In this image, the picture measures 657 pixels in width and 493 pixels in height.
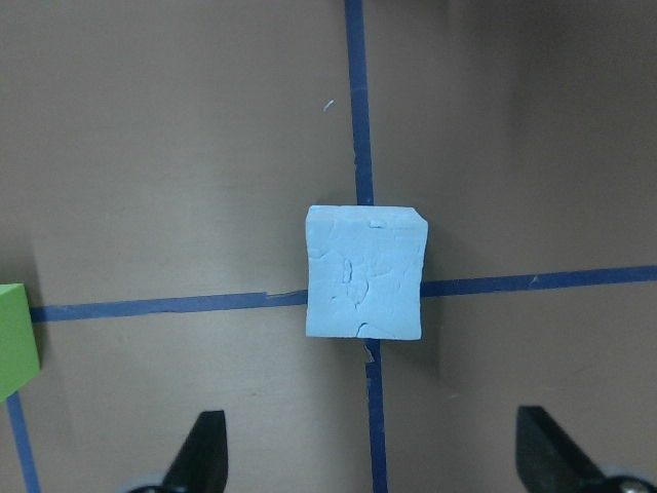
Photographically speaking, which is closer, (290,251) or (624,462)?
(290,251)

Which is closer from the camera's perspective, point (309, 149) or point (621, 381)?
point (309, 149)

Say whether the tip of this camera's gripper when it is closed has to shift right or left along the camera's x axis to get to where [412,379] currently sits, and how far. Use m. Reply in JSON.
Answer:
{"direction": "right", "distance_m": 0.039}

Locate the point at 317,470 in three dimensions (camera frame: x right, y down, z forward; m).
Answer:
(-0.009, 0.149, 0.318)

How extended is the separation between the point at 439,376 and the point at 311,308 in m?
0.117

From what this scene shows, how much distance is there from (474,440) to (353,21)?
26.7cm

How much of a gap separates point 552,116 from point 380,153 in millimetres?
99

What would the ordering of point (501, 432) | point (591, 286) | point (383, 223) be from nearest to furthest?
1. point (383, 223)
2. point (591, 286)
3. point (501, 432)

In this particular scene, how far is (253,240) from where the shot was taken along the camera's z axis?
287mm

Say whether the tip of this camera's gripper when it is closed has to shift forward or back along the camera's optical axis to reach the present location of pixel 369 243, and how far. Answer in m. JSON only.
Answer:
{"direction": "forward", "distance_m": 0.066}

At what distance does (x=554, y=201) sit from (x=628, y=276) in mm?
66

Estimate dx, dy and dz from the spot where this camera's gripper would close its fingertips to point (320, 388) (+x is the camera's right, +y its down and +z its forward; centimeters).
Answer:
(-1.9, 3.3, 14.6)

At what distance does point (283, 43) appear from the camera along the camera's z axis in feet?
0.864

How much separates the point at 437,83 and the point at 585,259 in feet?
0.448

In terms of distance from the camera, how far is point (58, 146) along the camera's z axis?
27.7cm

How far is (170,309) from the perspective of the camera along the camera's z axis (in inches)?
11.68

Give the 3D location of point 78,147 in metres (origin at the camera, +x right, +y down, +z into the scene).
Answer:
(-0.147, -0.059, 0.277)

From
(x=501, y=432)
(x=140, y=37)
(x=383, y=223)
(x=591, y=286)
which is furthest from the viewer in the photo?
(x=501, y=432)

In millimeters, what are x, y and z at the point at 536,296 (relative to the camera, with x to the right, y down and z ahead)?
(125, 29, 290)

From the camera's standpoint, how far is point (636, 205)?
0.278 m

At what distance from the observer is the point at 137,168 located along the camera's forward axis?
0.916 ft

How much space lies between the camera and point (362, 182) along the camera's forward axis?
10.95 inches

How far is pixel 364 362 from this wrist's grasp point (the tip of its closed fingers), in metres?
0.142

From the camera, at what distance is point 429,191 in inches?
10.96

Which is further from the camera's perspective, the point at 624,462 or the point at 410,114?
the point at 624,462

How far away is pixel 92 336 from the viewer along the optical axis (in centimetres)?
30.1

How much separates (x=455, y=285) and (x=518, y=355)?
62 millimetres
